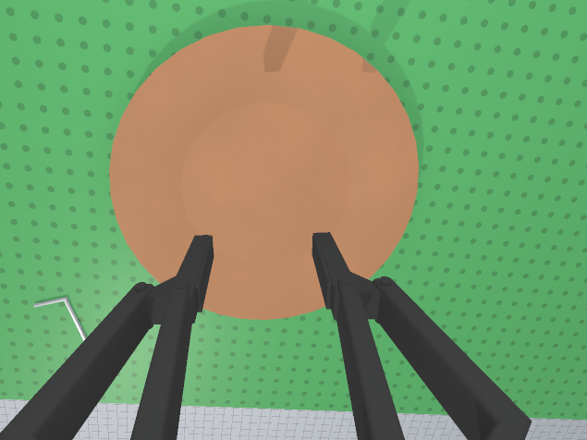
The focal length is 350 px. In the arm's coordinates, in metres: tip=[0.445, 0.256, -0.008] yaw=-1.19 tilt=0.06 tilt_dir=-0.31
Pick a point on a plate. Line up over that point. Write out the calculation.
Plate: pixel (263, 165)
Going straight down, the gripper lands at: (257, 188)
Gap right in the image ≈ 0.006 m
Gap up in the image ≈ 0.017 m
Image right, in the arm's axes = (cos(yaw), sin(yaw)) = (cos(-1.19), sin(-1.19)) = (0.372, -0.928)
Image up, in the arm's axes = (-sin(yaw), cos(yaw)) = (0.928, 0.372)
Move = gap right × image right + gap up × image up = 0.006 × (0.372, -0.928) + 0.017 × (0.928, 0.372) = (0.018, 0.001) m
New position = tip + move = (0.445, 0.256) + (0.018, 0.001) = (0.463, 0.257) m
Length of the move = √(0.018² + 0.001²) = 0.018 m
Lined up to begin with (within 0.02 m)? 0.018 < 0.02, so yes
